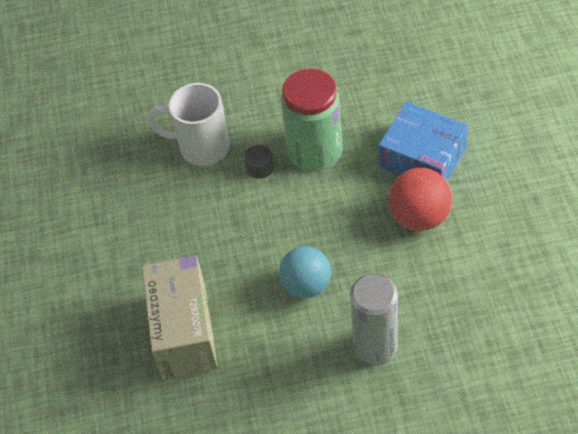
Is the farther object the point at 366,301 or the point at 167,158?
the point at 167,158

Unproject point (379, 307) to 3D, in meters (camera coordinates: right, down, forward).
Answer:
(0.100, 0.100, 1.231)

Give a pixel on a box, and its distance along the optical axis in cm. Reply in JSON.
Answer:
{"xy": [178, 317], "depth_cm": 131.2}

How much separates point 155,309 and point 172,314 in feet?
0.071

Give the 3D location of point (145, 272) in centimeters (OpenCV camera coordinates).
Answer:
(-17.3, 6.7, 135.0)

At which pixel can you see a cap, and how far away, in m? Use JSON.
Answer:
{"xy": [259, 161], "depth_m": 1.489}

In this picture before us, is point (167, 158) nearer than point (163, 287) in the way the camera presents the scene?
No

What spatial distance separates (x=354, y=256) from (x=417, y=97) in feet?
0.905

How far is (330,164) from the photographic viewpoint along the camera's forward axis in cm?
149.7

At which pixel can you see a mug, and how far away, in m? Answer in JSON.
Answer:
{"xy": [199, 136], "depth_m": 1.471}

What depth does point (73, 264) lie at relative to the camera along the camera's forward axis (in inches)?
57.22

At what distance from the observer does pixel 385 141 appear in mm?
1461

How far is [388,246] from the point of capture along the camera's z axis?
1.432 meters

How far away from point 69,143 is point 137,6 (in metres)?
0.273

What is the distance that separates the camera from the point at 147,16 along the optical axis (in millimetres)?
1694

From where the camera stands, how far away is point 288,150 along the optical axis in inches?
59.23

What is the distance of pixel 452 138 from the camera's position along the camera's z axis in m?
1.455

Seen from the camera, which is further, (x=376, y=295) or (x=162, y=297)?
(x=162, y=297)

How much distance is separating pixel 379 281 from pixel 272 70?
1.569 feet

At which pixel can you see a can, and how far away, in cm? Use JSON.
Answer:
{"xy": [374, 319], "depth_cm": 123.9}

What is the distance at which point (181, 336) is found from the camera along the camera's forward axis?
4.256 ft
